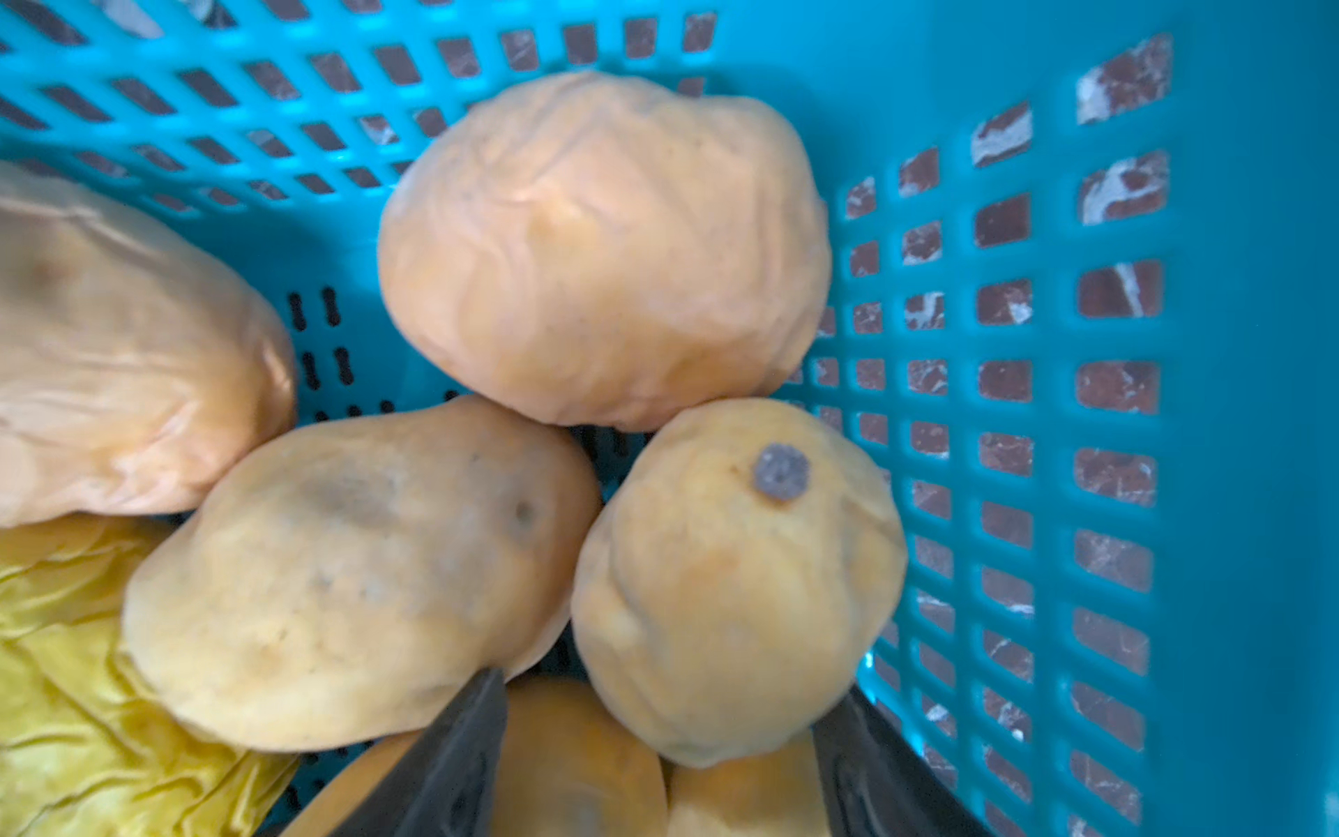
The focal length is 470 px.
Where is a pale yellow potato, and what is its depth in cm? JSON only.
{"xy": [146, 353], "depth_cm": 8.7}
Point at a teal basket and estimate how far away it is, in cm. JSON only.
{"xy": [1071, 356], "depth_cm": 6.9}
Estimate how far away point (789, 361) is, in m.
0.105
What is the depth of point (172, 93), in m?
0.094
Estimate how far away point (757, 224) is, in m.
0.087
